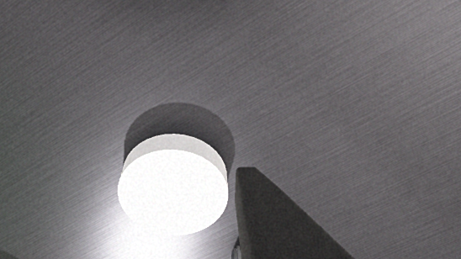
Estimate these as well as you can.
Operator check: the cap left or right of TCP? -> That's right.
For alignment with the spot at <271, 73>, would you move the gripper left or right? -> Confirmed: right.
How far off is the cap from whoever took this picture? -> That's 0.221 m.
Tell me whether the jaws would still fall short of the spot at <271, 73> once pushed 0.05 m along their axis. -> yes
If you want to line up with the spot at <5, 177>, is it a left or a right move? -> I'm going with left.
